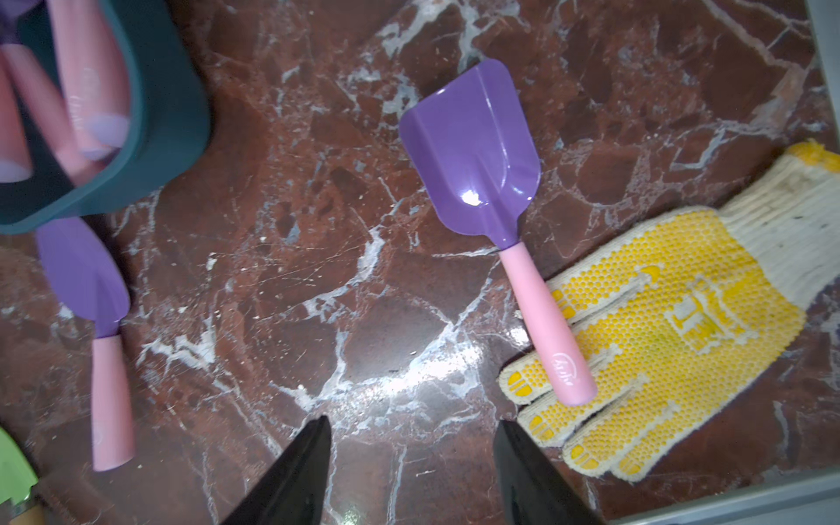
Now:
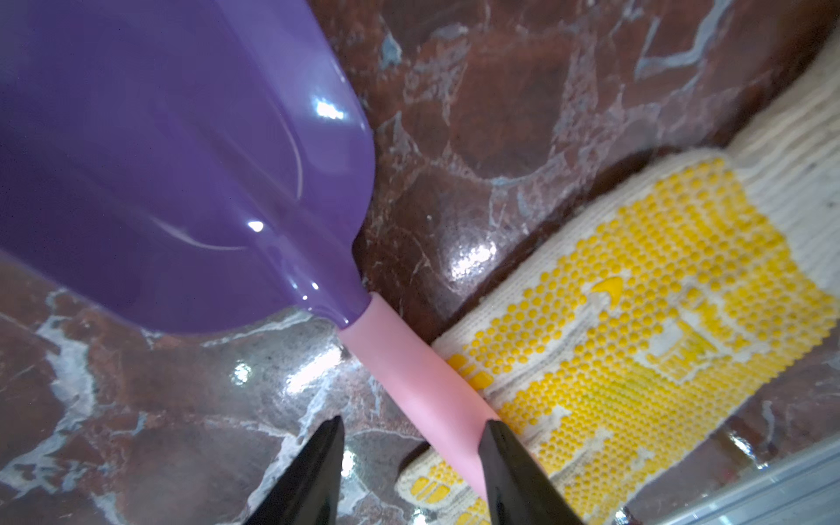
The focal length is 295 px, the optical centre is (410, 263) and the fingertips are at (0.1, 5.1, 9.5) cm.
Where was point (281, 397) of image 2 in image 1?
[455, 297]
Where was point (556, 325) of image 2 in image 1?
[617, 283]
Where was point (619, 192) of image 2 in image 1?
[657, 218]
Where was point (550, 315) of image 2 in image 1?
[614, 276]
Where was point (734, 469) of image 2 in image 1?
[757, 468]
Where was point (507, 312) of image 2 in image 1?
[590, 269]
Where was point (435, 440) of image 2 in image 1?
[537, 338]
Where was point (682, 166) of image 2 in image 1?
[691, 210]
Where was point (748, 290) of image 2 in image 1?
[737, 289]
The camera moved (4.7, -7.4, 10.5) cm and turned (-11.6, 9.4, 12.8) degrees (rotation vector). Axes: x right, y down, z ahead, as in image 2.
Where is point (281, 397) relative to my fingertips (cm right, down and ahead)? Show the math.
Match in image 1: (455, 297)
Lens distortion: small
With the camera's turn undone = (455, 297) rotated by (11.6, -9.4, -12.8) degrees = (406, 232)
Parallax in y = 232 - 397 = -165 px
Pixels from centre = 232 - 263 = -31 px
Depth = (focal length * move down - pixels from centre * move ahead) / parallax = (295 * (-7.4) - (-31) * 10.5) / (-165) = (-2183 - (-325.5)) / (-165) = -1857.5 / (-165) = 11.3 cm
Right of the camera: about -4.9 cm
Down from the camera: about 4.7 cm
Offset = (right, down, depth) - fingertips = (-4.9, 4.7, 11.3) - (0.1, 5.1, 9.5) = (-5.0, -0.4, 1.8) cm
Would closing now pinch that exact spot? no
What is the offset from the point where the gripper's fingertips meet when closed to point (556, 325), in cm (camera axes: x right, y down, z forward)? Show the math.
Match in image 1: (617, 283)
Lens distortion: small
With the camera's turn undone = (617, 283) rotated by (11.6, -9.4, -12.8) degrees = (548, 186)
Parallax in y = 186 - 325 = -139 px
Pixels from centre = 186 - 263 = -77 px
Depth = (focal length * move down - pixels from centre * move ahead) / parallax = (295 * (-7.4) - (-77) * 10.5) / (-139) = (-2183 - (-808.5)) / (-139) = -1374.5 / (-139) = 9.9 cm
Right of the camera: about 4.9 cm
Down from the camera: about 1.9 cm
Offset = (right, down, depth) - fingertips = (4.9, 1.9, 9.9) - (0.1, 5.1, 9.5) = (4.8, -3.2, 0.4) cm
Would closing now pinch that exact spot? no
